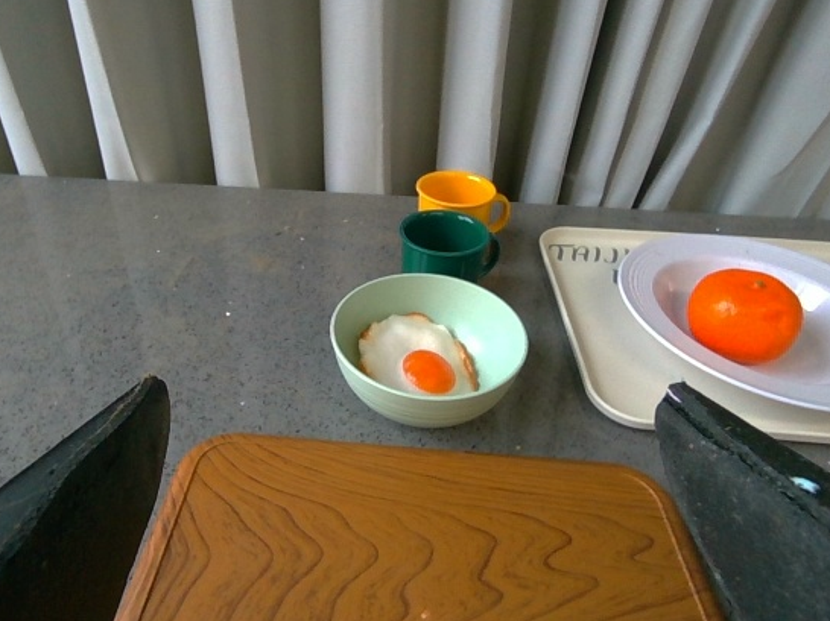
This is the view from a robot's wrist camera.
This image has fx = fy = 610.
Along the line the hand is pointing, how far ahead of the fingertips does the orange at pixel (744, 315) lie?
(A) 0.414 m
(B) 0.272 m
B
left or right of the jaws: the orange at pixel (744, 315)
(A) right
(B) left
A
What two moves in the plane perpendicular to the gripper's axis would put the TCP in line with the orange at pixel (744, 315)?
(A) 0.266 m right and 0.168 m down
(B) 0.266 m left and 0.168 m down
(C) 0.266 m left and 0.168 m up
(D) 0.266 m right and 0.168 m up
A
